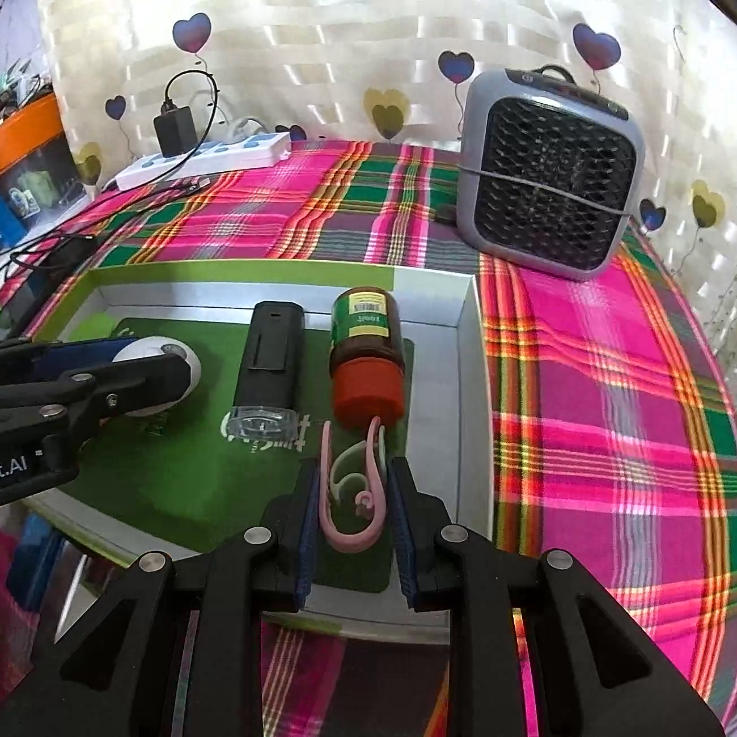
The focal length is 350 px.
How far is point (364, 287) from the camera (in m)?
0.162
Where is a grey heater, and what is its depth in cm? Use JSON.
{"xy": [551, 176], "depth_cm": 14.9}
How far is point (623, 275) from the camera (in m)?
0.213
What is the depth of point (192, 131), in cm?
34.2
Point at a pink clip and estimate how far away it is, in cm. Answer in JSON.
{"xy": [355, 542], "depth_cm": 9.7}
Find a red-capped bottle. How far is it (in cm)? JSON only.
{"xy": [367, 352], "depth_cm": 12.9}
